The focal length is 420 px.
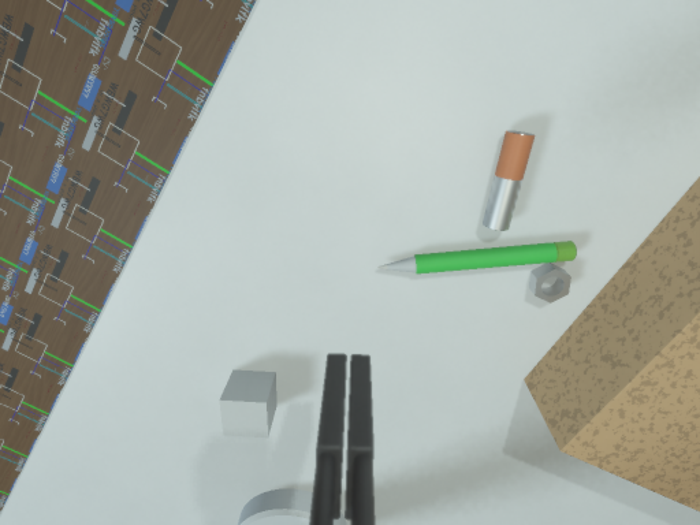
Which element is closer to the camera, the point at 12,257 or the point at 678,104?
the point at 678,104

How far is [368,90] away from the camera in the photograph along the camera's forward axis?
213mm

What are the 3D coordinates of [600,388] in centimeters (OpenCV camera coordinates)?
(13.2, 6.6, 22.2)

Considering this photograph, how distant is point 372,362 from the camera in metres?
0.282

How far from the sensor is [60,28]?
834 mm

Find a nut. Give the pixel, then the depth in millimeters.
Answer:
[555,287], 249 millimeters

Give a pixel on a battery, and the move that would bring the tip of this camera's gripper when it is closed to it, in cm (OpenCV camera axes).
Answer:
[507,179], offset (8.1, -8.1, 8.0)

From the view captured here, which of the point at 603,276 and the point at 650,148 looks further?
the point at 603,276

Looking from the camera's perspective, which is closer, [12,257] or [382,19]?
[382,19]

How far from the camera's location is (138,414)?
12.14 inches

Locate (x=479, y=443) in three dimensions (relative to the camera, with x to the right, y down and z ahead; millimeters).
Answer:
(94, 132, 308)

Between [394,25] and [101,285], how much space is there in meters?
1.100

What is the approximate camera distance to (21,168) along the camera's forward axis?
95.4 centimetres

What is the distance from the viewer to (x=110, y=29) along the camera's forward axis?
831 mm

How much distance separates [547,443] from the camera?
1.002 ft

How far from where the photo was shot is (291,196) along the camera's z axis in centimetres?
23.6

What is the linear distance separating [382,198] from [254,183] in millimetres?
71

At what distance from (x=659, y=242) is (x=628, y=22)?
11.2 cm

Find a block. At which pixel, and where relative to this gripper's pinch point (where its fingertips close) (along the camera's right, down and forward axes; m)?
(249,404), offset (-0.062, 0.048, 0.127)

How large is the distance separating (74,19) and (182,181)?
856 mm

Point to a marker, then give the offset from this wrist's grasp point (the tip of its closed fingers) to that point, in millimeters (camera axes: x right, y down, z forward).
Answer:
[486,257], offset (77, -42, 101)
